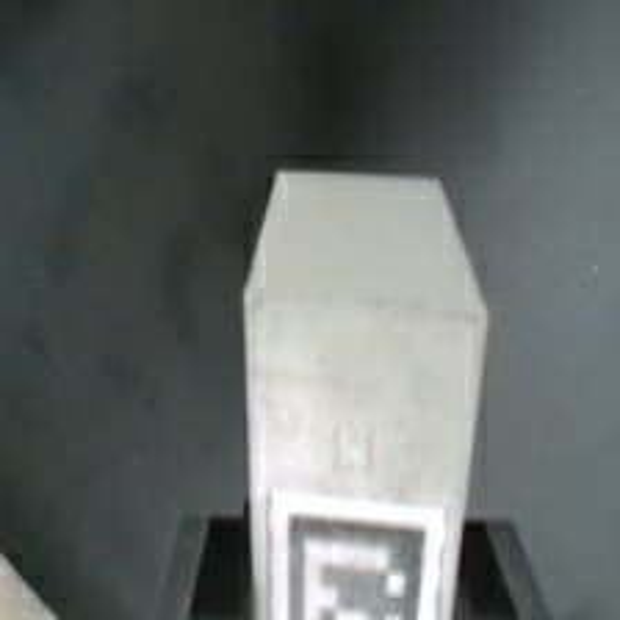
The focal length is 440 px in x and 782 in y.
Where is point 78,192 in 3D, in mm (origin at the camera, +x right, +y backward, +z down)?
(-77, -143, -21)

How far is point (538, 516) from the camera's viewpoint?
0.512 feet

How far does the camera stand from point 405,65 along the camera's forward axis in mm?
125

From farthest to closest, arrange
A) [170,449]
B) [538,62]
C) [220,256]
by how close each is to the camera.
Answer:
[170,449], [220,256], [538,62]

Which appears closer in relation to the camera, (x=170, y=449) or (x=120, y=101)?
(x=120, y=101)

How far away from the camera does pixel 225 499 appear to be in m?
0.17

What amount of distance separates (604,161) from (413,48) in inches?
2.29

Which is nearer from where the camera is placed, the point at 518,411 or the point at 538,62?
the point at 538,62

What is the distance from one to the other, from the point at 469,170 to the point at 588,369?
5.5 centimetres

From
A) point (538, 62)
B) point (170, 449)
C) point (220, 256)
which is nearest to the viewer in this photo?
point (538, 62)

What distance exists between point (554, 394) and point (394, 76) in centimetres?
8.0

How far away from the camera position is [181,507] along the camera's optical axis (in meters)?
0.17

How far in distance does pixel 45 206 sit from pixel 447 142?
0.13 meters

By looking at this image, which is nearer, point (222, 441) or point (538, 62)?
point (538, 62)

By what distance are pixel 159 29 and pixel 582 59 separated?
0.394 feet

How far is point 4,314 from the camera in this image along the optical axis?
0.514ft

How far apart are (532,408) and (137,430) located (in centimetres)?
14.0

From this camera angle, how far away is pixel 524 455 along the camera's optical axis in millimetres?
151

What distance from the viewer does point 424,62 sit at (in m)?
0.12

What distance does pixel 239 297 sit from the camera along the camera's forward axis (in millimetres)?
147

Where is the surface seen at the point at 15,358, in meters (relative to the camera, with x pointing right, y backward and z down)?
(-0.110, -0.161, 0.011)

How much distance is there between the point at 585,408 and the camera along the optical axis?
0.14 metres

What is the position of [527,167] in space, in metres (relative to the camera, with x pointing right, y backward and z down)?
(0.062, -0.129, -0.023)
